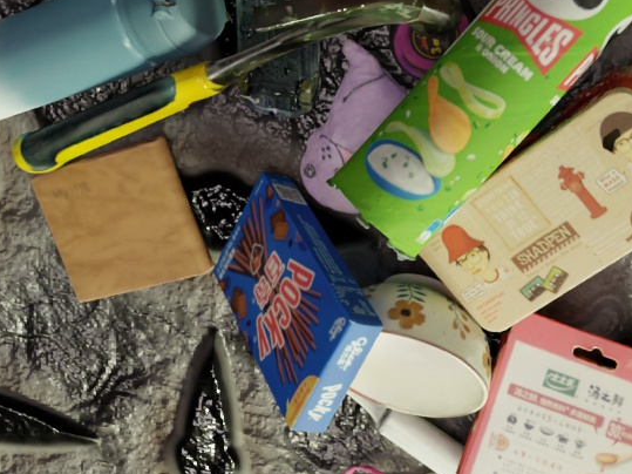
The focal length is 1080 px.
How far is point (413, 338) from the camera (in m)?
0.666
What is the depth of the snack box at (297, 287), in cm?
67.9
